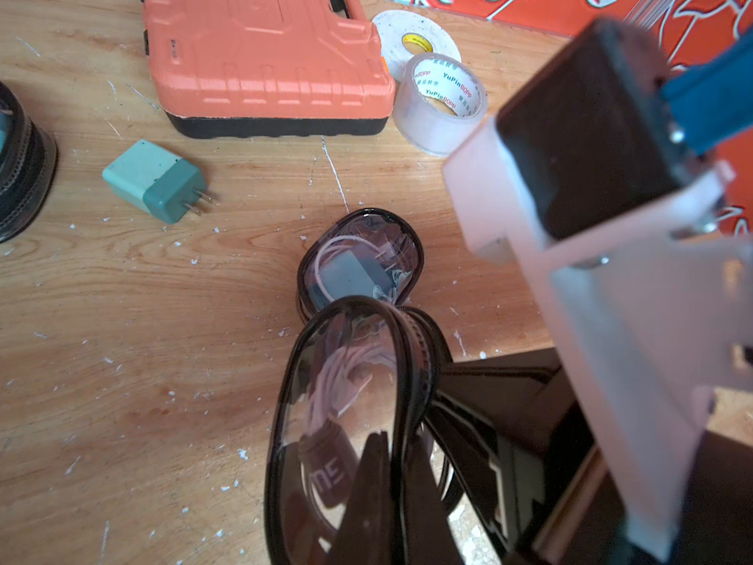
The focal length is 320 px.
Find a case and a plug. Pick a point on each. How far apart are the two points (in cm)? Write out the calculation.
Case: pixel (262, 60), depth ~ 25.3 cm
Plug: pixel (153, 186), depth ~ 21.9 cm
Offset across the image ~ 11.8 cm
Depth offset = 25.3 - 21.9 = 3.4 cm
Total distance = sqrt(offset across the image**2 + depth offset**2) = sqrt(11.8**2 + 3.4**2) = 12.3 cm
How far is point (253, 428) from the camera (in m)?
0.206
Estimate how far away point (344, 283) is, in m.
0.227
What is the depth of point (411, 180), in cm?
32.7
